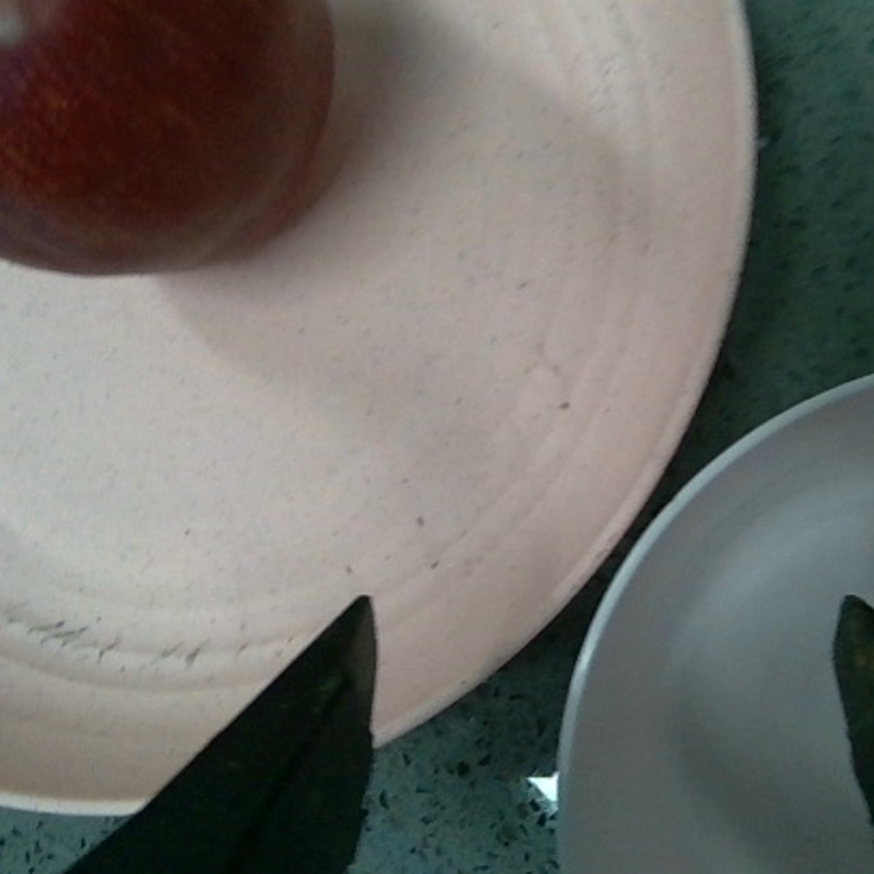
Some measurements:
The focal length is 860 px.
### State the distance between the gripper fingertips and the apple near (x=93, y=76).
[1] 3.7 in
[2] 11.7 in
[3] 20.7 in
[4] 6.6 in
1

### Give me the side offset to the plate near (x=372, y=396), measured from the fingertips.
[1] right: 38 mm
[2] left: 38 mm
2

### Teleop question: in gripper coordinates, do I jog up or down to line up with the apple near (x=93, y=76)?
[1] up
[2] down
1

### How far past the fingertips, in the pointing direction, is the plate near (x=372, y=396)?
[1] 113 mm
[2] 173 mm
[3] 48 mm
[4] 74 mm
4

